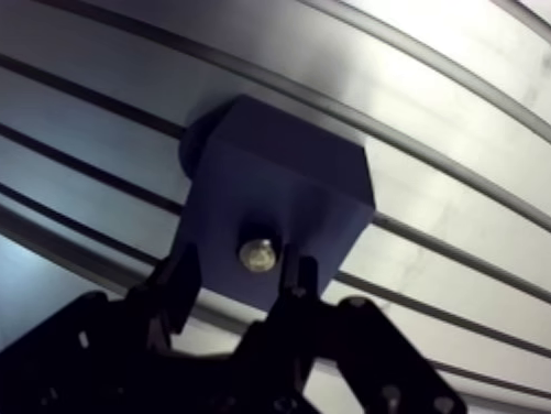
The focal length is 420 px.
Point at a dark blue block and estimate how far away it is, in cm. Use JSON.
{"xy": [277, 173], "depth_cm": 16.6}
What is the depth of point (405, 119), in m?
0.224
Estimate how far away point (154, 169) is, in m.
0.244
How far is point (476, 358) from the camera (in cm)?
32.1
